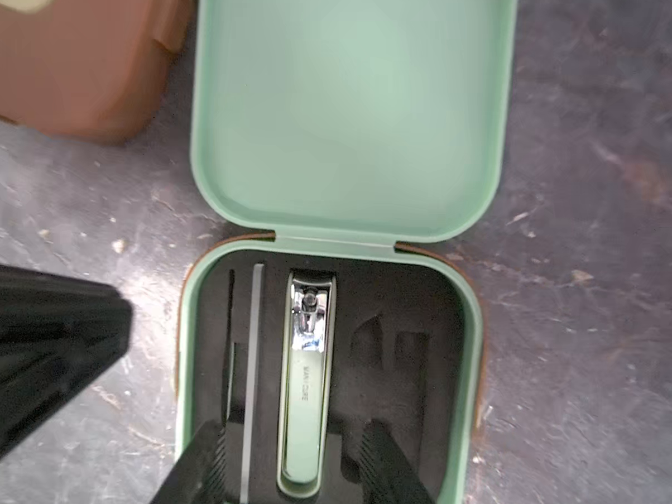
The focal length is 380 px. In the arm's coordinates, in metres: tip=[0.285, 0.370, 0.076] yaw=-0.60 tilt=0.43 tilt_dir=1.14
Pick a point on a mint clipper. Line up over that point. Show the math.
Mint clipper: at (306, 378)
Where the gripper would land: (307, 371)
Gap right in the image ≈ -0.001 m
Gap up in the image ≈ -0.003 m
Image right, in the arm's axes = (cos(yaw), sin(yaw)) = (cos(-0.60), sin(-0.60)) = (0.825, -0.565)
Image up, in the arm's axes = (-sin(yaw), cos(yaw)) = (0.565, 0.825)
Move = gap right · image right + gap up · image up = -0.001 · (0.825, -0.565) + (-0.003) · (0.565, 0.825) = (-0.003, -0.002) m
Target = tip + move = (0.285, 0.370) + (-0.003, -0.002) = (0.282, 0.368) m
Distance to move = √((-0.003)² + (-0.002)²) = 0.004 m
Lined up already (within 0.02 m)? 0.004 < 0.02, so yes
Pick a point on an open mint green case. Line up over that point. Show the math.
Open mint green case: at (466, 378)
Where the gripper would land: (307, 371)
Gap right in the image ≈ 0.060 m
Gap up in the image ≈ 0.001 m
Image right, in the arm's axes = (cos(yaw), sin(yaw)) = (cos(-0.60), sin(-0.60)) = (0.825, -0.565)
Image up, in the arm's axes = (-sin(yaw), cos(yaw)) = (0.565, 0.825)
Move = gap right · image right + gap up · image up = 0.060 · (0.825, -0.565) + 0.001 · (0.565, 0.825) = (0.050, -0.033) m
Target = tip + move = (0.285, 0.370) + (0.050, -0.033) = (0.335, 0.337) m
Distance to move = √(0.050² + (-0.033)²) = 0.060 m
Lined up already (within 0.02 m)? 0.060 ≥ 0.02, so no
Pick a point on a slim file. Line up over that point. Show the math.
Slim file: at (253, 378)
Where the gripper would land: (307, 371)
Gap right in the image ≈ -0.021 m
Gap up in the image ≈ -0.002 m
Image right, in the arm's axes = (cos(yaw), sin(yaw)) = (cos(-0.60), sin(-0.60)) = (0.825, -0.565)
Image up, in the arm's axes = (-sin(yaw), cos(yaw)) = (0.565, 0.825)
Move = gap right · image right + gap up · image up = -0.021 · (0.825, -0.565) + (-0.002) · (0.565, 0.825) = (-0.018, 0.010) m
Target = tip + move = (0.285, 0.370) + (-0.018, 0.010) = (0.267, 0.380) m
Distance to move = √((-0.018)² + 0.010²) = 0.021 m
Lined up already (within 0.02 m)? 0.021 ≥ 0.02, so no
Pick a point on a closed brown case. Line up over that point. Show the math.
Closed brown case: at (28, 19)
Where the gripper would land: (307, 371)
Gap right in the image ≈ -0.092 m
Gap up in the image ≈ 0.118 m
Image right, in the arm's axes = (cos(yaw), sin(yaw)) = (cos(-0.60), sin(-0.60)) = (0.825, -0.565)
Image up, in the arm's axes = (-sin(yaw), cos(yaw)) = (0.565, 0.825)
Move = gap right · image right + gap up · image up = -0.092 · (0.825, -0.565) + 0.118 · (0.565, 0.825) = (-0.009, 0.149) m
Target = tip + move = (0.285, 0.370) + (-0.009, 0.149) = (0.276, 0.519) m
Distance to move = √((-0.009)² + 0.149²) = 0.149 m
Lined up already (within 0.02 m)? 0.149 ≥ 0.02, so no
